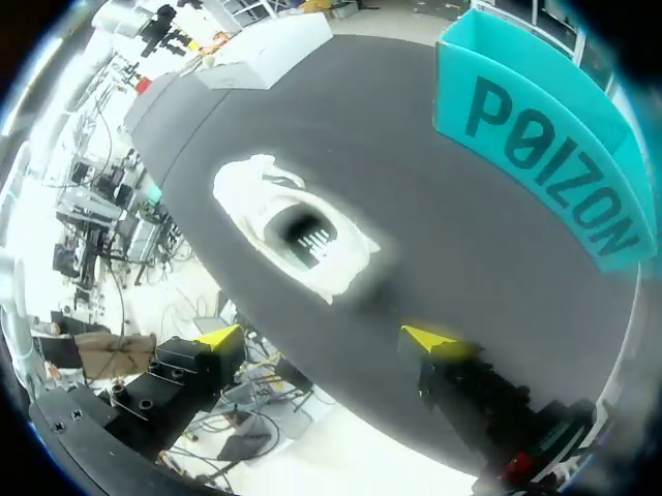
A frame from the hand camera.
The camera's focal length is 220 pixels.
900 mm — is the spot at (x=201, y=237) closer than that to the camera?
yes
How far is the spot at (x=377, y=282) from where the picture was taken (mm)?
around 257 mm
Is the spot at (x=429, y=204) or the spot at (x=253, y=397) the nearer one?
the spot at (x=429, y=204)
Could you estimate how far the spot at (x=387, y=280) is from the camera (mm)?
around 254 mm
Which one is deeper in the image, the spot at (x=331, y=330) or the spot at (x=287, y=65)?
the spot at (x=287, y=65)
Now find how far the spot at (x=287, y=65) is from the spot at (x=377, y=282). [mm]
around 544 mm
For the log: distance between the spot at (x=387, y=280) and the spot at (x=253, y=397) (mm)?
around 1002 mm
